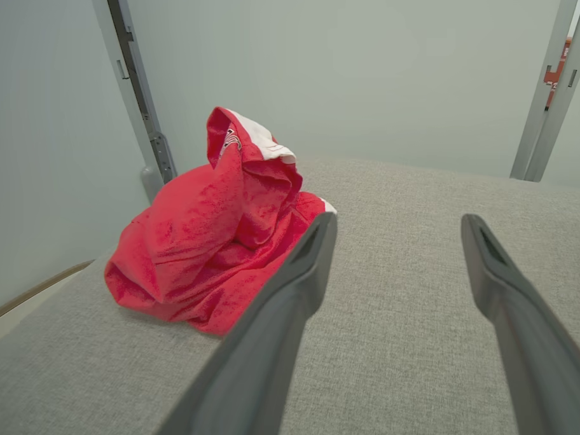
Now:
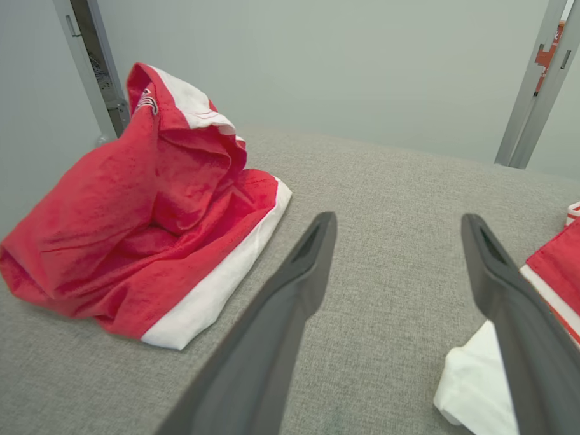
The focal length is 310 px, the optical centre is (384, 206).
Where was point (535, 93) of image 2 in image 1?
[545, 108]
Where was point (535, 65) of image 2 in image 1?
[544, 84]
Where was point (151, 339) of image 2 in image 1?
hidden
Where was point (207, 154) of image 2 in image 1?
[273, 180]
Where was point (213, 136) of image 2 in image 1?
[278, 165]
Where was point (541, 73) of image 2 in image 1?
[551, 88]
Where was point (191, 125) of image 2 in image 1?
[265, 157]
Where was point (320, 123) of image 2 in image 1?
[342, 146]
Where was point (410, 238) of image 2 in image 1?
[445, 247]
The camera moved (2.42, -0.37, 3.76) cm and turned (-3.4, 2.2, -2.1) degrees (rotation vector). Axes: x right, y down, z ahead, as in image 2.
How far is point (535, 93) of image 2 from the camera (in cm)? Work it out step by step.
Match in image 1: (545, 108)
Lens distortion: small
Corrected for the turn = (545, 108) rotated by (3.4, -2.2, 2.1) degrees = (537, 95)
Shift in x = 537 - 535 = 2 px, too small to triangulate
Depth by eye ≈ 64.2 cm
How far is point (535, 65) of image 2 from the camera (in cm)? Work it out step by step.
Match in image 1: (544, 84)
Lens distortion: small
Corrected for the turn = (544, 84) rotated by (3.4, -2.2, 2.1) degrees = (538, 71)
Shift in y = 71 - 65 = 6 px, too small to triangulate
Depth by eye ≈ 60.9 cm
